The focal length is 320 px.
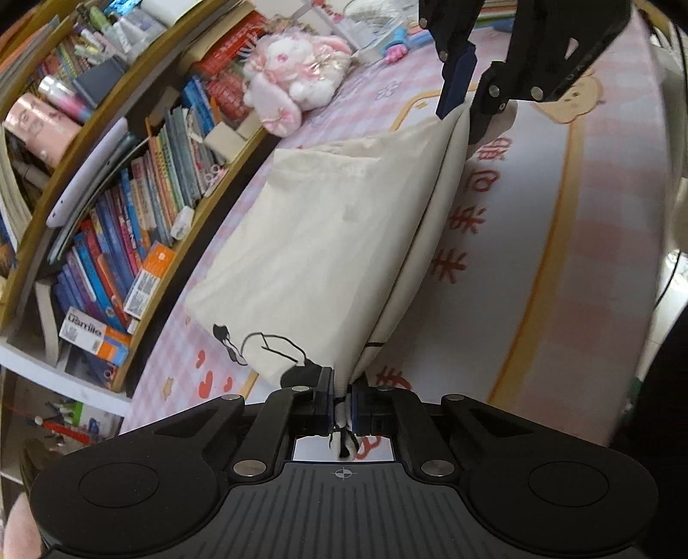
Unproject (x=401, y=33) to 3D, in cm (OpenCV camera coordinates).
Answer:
(9.9, -45.5, 41.3)

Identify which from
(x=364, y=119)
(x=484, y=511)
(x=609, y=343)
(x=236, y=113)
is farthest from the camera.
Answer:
(x=236, y=113)

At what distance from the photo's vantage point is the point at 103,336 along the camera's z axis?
46.5cm

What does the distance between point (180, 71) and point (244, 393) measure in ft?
2.239

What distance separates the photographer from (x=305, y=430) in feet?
0.309

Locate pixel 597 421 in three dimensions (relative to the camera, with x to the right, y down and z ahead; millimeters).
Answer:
(118, 58, 105)

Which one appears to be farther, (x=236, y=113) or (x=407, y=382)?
(x=236, y=113)

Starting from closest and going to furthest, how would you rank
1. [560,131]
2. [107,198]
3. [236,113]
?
[560,131] → [107,198] → [236,113]

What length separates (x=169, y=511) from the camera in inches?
1.64

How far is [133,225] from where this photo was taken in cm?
50.7

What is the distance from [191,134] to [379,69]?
14.71 inches

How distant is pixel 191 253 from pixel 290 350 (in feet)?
1.547

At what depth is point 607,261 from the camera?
0.427ft

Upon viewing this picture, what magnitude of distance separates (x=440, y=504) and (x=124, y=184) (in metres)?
0.648

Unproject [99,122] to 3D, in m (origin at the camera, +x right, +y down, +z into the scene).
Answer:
(-0.422, -0.298, 0.367)

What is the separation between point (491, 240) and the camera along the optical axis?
7.36 inches

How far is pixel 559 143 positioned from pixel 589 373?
165mm

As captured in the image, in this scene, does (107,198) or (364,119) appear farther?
(107,198)

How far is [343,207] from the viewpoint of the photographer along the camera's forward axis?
268 mm

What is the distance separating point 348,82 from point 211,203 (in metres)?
0.333

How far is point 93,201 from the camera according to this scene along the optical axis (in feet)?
1.420

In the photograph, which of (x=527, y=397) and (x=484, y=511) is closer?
(x=484, y=511)

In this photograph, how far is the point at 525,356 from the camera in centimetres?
14.4
